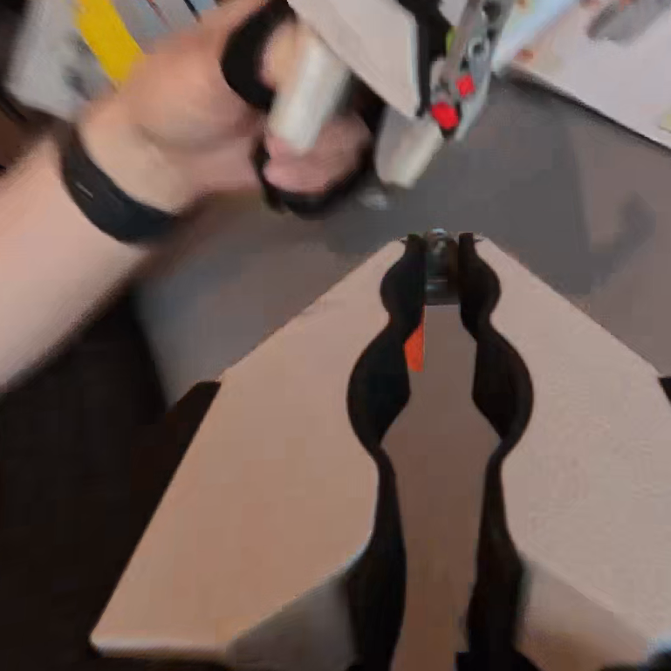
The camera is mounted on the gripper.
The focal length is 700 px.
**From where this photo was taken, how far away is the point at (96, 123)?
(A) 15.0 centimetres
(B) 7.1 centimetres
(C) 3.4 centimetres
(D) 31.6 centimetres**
D

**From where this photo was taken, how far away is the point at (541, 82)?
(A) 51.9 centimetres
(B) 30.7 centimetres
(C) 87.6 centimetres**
B

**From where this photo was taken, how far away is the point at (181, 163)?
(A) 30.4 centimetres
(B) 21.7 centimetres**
A

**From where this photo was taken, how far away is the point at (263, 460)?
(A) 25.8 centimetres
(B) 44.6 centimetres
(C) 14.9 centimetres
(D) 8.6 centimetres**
D

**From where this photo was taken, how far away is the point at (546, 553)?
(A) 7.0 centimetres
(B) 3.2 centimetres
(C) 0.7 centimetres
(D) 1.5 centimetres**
A

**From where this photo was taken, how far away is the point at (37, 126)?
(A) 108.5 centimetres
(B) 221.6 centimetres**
B

